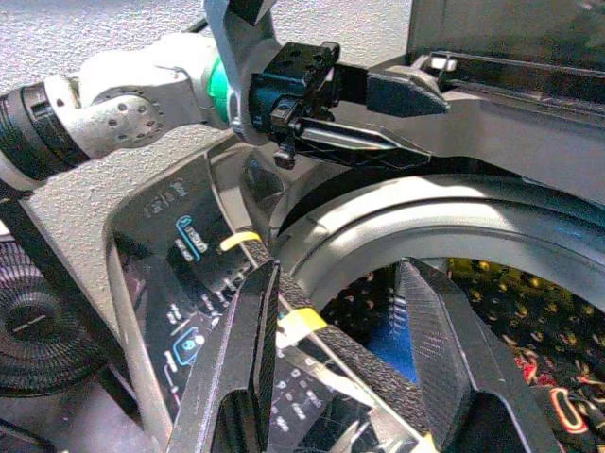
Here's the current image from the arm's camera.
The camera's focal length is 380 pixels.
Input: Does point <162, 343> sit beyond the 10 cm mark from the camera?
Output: Yes
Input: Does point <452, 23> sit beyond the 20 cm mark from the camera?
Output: Yes
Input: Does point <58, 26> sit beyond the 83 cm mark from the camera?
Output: No
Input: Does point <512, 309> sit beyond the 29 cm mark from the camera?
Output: Yes
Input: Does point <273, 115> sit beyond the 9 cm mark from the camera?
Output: Yes
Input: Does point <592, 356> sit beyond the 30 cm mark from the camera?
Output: Yes
